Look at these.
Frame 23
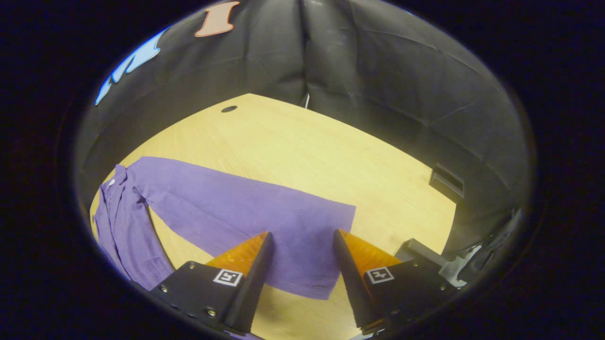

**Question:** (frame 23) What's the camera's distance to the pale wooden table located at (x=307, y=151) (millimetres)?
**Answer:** 233

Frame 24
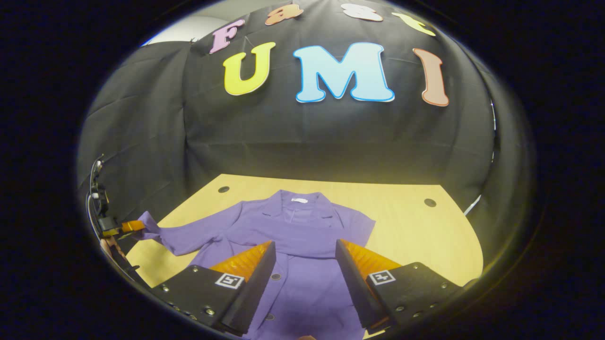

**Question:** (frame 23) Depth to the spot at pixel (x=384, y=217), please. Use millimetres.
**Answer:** 153

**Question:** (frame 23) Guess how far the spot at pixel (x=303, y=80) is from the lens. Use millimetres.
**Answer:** 543

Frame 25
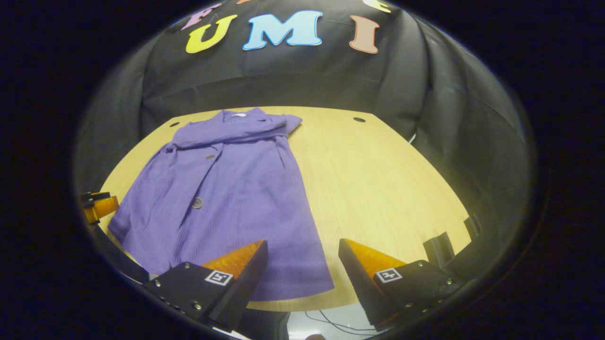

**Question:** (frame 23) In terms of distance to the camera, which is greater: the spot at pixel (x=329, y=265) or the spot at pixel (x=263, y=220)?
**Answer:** spot at pixel (x=263, y=220)

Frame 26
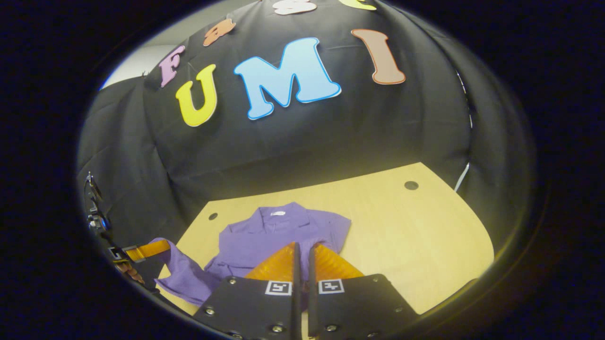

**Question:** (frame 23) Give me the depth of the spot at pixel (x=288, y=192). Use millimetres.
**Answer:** 178

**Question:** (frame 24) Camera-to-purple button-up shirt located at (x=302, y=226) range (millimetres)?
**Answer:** 379

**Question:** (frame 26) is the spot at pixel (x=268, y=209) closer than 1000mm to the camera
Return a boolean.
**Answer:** true

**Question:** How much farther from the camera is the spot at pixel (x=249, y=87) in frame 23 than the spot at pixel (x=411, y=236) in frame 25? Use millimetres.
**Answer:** 326

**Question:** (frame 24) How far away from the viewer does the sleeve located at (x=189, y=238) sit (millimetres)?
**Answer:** 315

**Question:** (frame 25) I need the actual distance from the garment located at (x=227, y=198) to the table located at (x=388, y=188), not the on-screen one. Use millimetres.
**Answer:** 294

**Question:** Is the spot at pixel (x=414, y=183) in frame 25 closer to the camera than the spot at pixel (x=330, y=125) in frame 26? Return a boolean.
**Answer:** true

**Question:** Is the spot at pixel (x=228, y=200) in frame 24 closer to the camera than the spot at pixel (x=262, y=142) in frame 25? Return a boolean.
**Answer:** false

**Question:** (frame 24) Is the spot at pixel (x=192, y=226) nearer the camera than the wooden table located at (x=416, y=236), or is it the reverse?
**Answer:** wooden table located at (x=416, y=236)

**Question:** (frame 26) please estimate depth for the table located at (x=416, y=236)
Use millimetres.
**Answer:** 269

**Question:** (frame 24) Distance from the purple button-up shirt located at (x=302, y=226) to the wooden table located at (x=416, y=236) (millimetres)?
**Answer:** 314

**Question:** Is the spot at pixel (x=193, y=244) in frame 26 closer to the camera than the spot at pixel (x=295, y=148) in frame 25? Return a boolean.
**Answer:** false

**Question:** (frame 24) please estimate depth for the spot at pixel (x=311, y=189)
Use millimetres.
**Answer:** 582

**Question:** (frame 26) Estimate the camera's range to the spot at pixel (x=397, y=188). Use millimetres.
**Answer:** 452

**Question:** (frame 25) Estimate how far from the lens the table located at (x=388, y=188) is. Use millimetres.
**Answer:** 267

